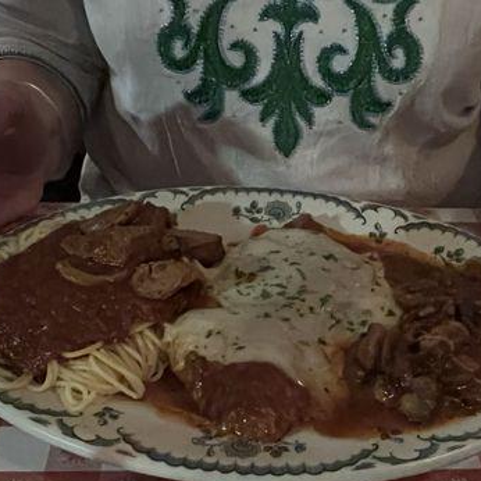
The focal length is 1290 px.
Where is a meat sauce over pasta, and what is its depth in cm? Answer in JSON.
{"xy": [95, 285], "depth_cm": 79.9}
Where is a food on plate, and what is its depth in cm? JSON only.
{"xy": [245, 327], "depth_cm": 76.7}
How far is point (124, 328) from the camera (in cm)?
78.7
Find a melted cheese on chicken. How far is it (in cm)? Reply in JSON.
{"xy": [288, 307], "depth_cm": 79.2}
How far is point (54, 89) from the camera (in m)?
0.95
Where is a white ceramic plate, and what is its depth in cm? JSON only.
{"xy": [299, 449], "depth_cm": 70.4}
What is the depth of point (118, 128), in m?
1.01
